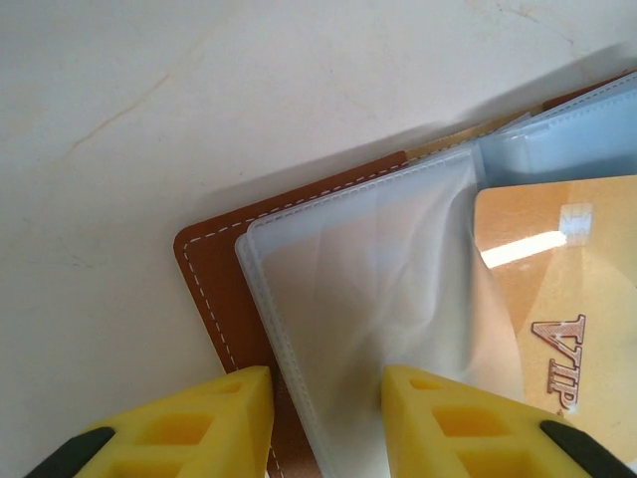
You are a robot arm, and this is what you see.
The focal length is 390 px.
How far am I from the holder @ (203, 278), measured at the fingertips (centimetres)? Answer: 3.8
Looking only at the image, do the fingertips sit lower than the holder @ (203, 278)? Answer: yes
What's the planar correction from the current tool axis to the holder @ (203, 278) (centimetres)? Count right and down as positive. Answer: [-2.7, -2.6]
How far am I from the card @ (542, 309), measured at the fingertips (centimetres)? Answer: 5.8
